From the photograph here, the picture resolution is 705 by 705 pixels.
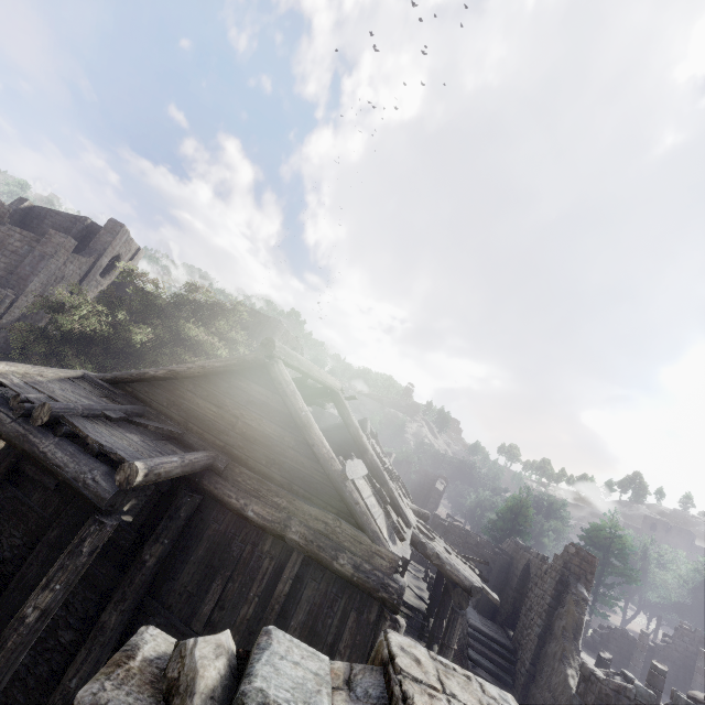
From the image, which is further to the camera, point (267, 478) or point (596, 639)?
point (596, 639)

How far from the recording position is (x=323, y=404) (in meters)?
16.6

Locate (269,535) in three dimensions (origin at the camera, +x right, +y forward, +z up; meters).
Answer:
(-1.69, 7.16, -3.73)

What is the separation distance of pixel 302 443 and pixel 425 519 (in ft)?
33.3

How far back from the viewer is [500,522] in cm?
3444

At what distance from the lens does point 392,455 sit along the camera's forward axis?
91.9 feet

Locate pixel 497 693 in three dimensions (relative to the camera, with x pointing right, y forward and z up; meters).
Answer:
(1.25, 3.05, -2.95)

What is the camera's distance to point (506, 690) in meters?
15.9

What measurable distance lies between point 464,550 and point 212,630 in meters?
22.5

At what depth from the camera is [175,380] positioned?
8.76 m

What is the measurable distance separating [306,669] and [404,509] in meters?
9.32

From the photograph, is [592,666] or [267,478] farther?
[592,666]

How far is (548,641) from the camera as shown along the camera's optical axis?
611 inches

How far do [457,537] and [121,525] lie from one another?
23.5 metres

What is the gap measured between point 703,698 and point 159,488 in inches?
672

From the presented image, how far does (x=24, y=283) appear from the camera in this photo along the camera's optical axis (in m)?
25.1

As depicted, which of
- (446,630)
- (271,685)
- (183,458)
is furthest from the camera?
(446,630)

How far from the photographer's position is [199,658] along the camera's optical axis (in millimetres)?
2398

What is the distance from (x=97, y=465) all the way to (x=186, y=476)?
2.07m

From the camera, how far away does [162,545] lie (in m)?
7.10

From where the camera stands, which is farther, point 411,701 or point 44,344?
point 44,344

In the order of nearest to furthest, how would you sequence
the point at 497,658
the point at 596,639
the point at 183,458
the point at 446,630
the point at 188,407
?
the point at 183,458 → the point at 188,407 → the point at 446,630 → the point at 497,658 → the point at 596,639

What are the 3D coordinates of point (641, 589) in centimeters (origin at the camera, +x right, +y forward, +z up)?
(3804, 4638, -3123)
